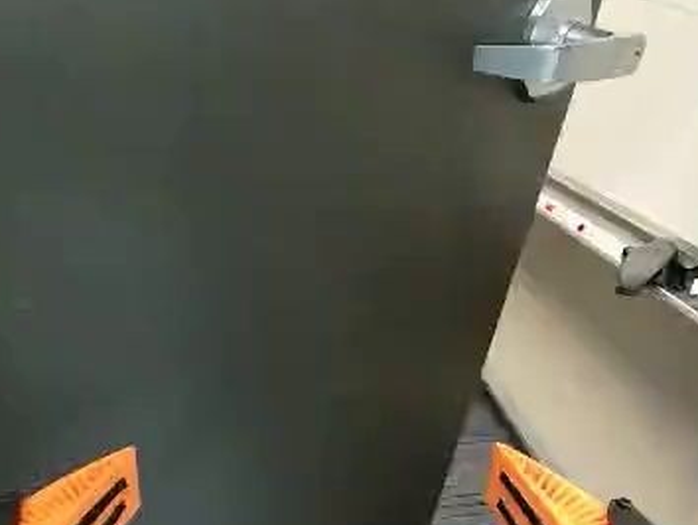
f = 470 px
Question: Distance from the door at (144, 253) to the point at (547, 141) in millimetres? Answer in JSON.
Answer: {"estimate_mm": 412}

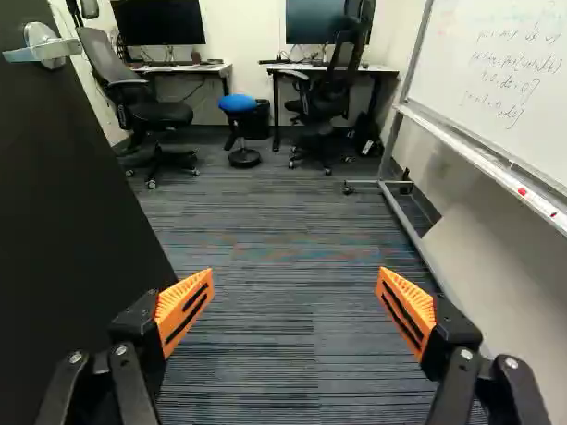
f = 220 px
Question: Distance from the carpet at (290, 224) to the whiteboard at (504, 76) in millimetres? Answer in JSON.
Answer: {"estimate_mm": 1196}

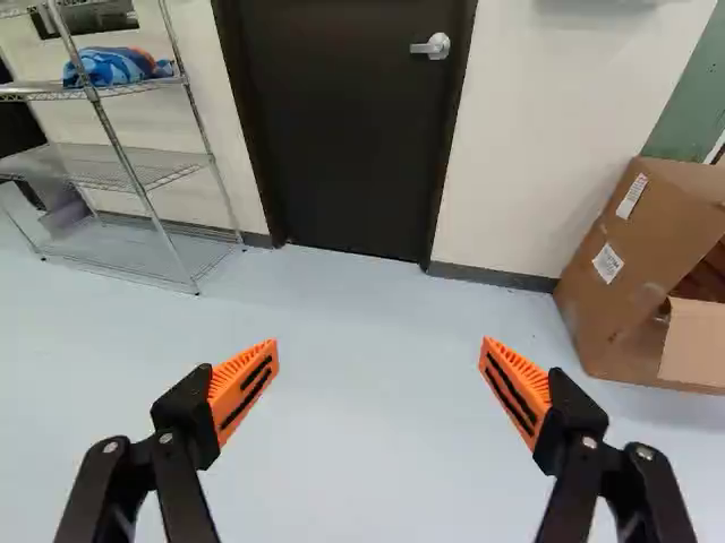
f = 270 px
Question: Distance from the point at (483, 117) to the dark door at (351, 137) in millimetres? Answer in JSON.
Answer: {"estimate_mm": 561}

